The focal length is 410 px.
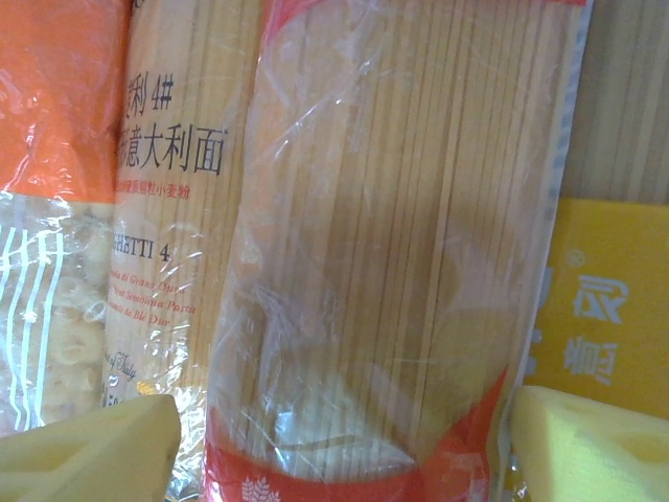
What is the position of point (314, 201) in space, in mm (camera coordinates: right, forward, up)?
(-5, 91, 11)

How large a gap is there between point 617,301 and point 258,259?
0.258 ft

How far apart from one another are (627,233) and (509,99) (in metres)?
0.04

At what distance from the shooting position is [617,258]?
8.5 centimetres

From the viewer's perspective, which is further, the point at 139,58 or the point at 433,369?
the point at 139,58

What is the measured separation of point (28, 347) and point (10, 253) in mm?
36

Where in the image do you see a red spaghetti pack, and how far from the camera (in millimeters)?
(397,251), 89 millimeters

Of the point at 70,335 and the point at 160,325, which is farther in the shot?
the point at 70,335

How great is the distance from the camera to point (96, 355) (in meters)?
0.16

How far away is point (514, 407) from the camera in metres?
0.09

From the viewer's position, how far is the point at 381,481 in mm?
90

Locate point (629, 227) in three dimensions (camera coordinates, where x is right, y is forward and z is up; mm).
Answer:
(61, 84, 5)

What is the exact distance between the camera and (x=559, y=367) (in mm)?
89

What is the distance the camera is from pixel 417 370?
91 mm

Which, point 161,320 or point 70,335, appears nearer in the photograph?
point 161,320

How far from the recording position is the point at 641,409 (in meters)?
0.08

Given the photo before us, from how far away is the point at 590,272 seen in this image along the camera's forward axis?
3.42 inches

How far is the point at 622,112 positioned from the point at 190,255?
11.5 centimetres
